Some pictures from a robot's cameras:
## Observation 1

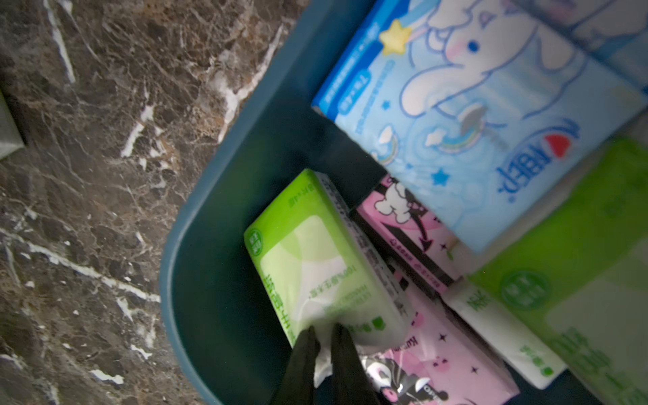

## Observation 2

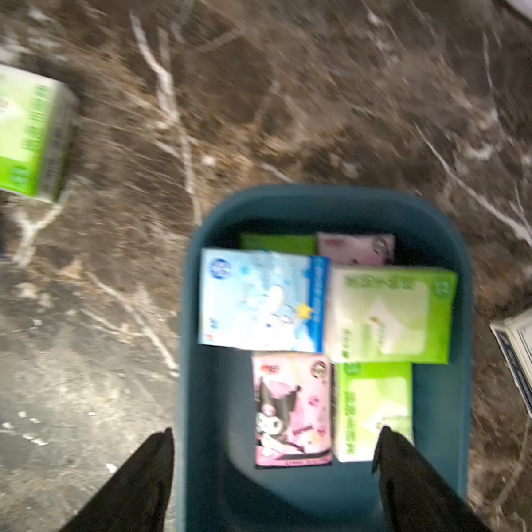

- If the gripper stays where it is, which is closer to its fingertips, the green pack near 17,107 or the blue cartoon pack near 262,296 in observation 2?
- the blue cartoon pack
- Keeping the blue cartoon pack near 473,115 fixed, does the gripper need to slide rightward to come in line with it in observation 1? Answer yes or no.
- yes
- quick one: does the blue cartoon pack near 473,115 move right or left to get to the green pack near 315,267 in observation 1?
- left
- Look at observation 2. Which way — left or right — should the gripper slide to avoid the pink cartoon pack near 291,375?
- left
